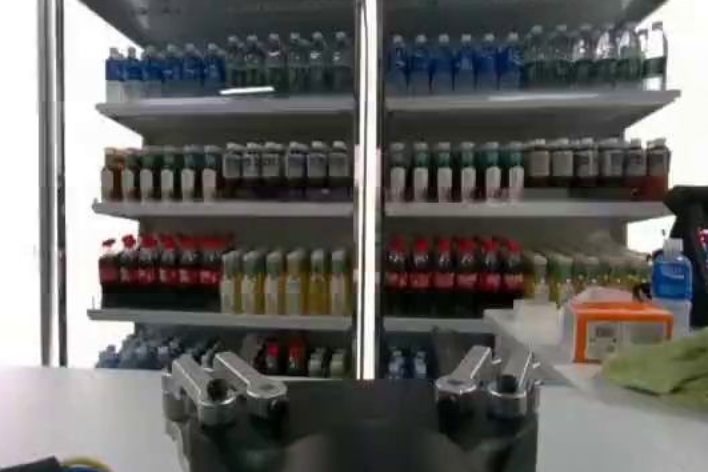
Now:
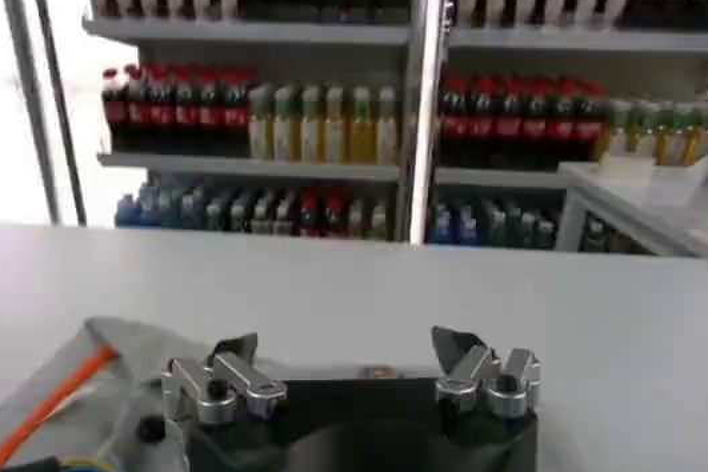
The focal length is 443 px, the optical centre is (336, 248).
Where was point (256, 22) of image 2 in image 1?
[231, 201]
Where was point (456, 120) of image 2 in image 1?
[398, 276]
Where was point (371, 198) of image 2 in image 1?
[330, 347]
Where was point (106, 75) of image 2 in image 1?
[105, 244]
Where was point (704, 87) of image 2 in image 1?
[622, 242]
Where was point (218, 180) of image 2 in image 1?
[192, 332]
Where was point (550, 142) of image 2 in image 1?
[481, 292]
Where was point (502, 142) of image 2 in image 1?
[439, 293]
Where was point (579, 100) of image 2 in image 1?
[504, 256]
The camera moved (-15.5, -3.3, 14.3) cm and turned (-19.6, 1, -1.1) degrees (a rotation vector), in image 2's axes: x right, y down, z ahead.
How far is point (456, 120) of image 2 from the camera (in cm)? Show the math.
Match in image 1: (398, 276)
Lens distortion: small
Without the rotation = (398, 276) rotated by (19.6, -1, 1.1) degrees = (393, 122)
Disparity in x = 393 - 456 = -63 px
Pixels from centre = 393 - 336 = 57 px
Depth = (focal length × move right - pixels from centre × move ahead) / disparity = (443 × (-15.5) - 57 × 14.3) / (-63) = (-6866.5 - 815.1) / (-63) = -7681.6 / (-63) = 121.9 cm
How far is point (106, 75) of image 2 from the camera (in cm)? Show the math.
Match in image 1: (105, 244)
Lens distortion: small
Without the rotation = (105, 244) rotated by (19.6, -1, 1.1) degrees = (81, 80)
Disparity in x = 81 - 106 = -25 px
Pixels from centre = 81 - 336 = -255 px
Depth = (focal length × move right - pixels from centre × move ahead) / disparity = (443 × (-15.5) - (-255) × 14.3) / (-25) = (-6866.5 - (-3646.5)) / (-25) = -3220 / (-25) = 128.8 cm
